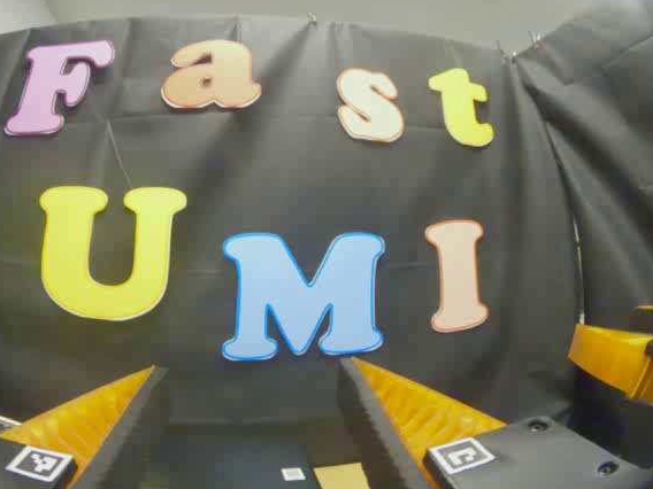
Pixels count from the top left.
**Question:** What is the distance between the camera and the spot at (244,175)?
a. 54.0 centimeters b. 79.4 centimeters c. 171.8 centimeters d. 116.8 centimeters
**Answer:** b

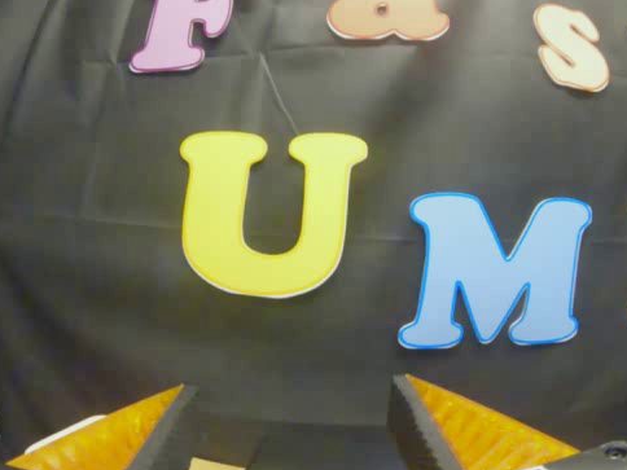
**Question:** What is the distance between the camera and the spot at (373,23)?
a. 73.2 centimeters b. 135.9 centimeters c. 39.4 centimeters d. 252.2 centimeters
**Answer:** a

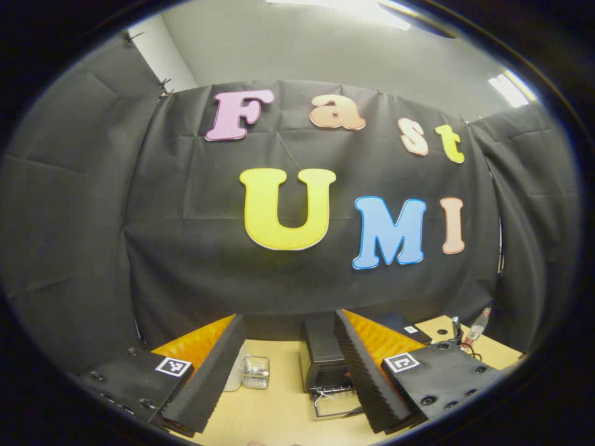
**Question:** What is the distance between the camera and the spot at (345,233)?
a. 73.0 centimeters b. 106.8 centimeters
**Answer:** a

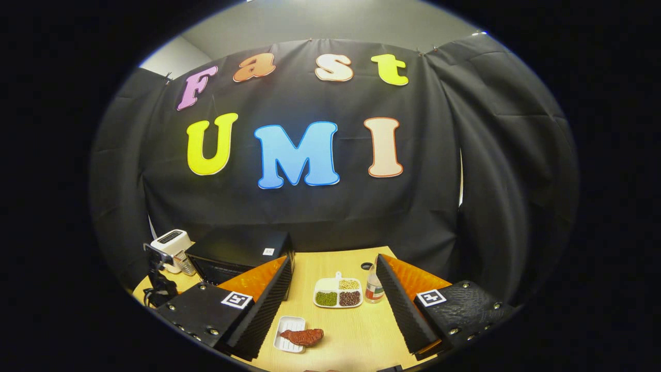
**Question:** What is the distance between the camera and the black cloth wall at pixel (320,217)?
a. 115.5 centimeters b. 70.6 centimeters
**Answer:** b

